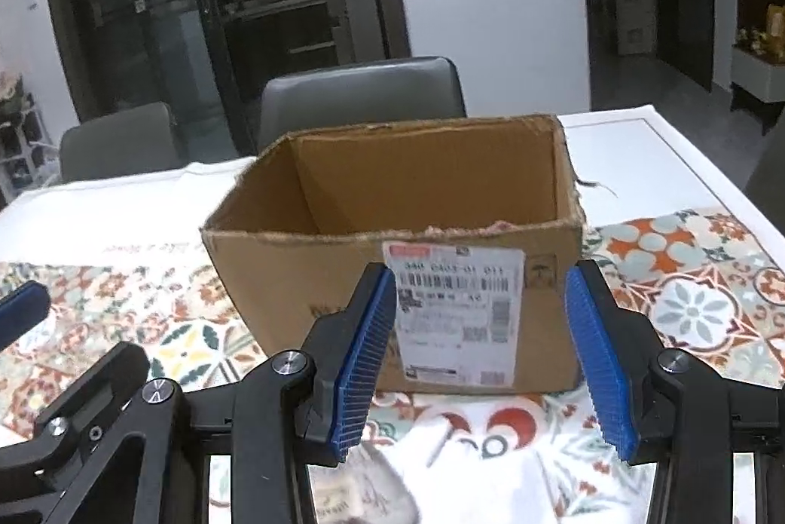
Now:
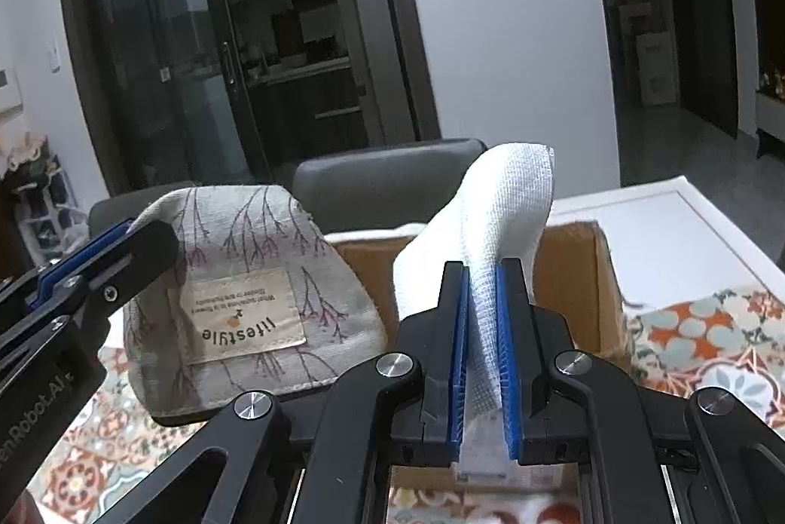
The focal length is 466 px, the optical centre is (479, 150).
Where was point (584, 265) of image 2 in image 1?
[541, 157]
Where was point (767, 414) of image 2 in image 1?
[728, 330]
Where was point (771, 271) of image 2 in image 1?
[737, 198]
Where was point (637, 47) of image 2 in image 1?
out of view
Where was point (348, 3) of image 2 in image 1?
out of view
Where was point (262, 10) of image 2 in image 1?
out of view
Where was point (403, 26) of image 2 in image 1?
out of view
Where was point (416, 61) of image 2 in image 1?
out of view
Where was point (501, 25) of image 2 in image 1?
out of view
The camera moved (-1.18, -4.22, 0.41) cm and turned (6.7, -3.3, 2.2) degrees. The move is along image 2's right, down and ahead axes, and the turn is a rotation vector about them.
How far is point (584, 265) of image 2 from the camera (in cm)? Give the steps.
In image 1: (541, 157)
Lens distortion: small
Corrected for the turn = (541, 157) rotated by (-6.7, 3.3, -2.2) degrees = (571, 209)
Shift in y = 209 − 265 = -56 px
Pixels from centre = 209 − 150 = 59 px
Depth = (focal length × move down − pixels from centre × move ahead) / shift = (466 × (-4.22) − 59 × 0.41) / (-56) = (-1966.52 − 24.19) / (-56) = -1990.71 / (-56) = 35.5 cm
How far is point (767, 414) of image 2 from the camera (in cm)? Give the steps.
In image 1: (728, 330)
Lens distortion: too large to triangulate
Depth ≈ 27.5 cm
